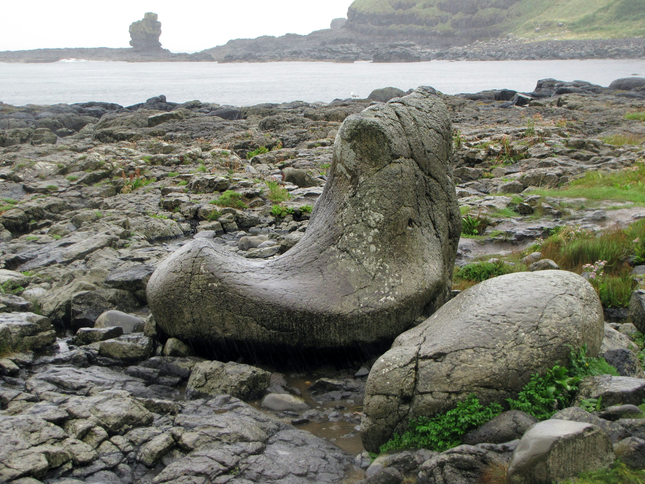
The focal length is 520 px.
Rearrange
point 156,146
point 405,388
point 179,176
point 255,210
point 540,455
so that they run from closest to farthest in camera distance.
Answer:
point 540,455 < point 405,388 < point 255,210 < point 179,176 < point 156,146

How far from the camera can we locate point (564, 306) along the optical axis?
427cm

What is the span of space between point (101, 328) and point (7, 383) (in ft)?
4.69

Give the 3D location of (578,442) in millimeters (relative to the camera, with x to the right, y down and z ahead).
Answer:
(1464, 1144, 2958)

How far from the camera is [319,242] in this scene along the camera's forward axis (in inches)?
234

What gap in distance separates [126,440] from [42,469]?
65cm

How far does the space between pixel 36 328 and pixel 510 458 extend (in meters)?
5.10

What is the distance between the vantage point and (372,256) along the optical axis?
5.63 meters

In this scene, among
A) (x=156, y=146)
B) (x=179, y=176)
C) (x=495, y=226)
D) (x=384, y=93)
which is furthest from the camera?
(x=384, y=93)

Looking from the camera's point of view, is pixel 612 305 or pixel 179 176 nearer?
pixel 612 305

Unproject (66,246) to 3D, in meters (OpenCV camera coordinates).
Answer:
(-4.97, 0.09, 9.98)

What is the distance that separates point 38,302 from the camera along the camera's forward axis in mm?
6938

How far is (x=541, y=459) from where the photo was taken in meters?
2.93

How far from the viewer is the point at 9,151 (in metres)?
20.4

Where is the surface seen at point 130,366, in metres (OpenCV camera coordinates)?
(-2.08, 1.35, 5.58)

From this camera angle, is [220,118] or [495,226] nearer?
[495,226]

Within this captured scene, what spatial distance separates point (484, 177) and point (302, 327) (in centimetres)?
1123

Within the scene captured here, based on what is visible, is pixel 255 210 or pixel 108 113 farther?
pixel 108 113

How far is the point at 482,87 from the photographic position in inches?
2315

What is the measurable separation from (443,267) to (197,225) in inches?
291

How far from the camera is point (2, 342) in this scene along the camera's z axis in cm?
527

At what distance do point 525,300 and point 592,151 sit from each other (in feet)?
47.7

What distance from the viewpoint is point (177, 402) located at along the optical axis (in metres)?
4.82
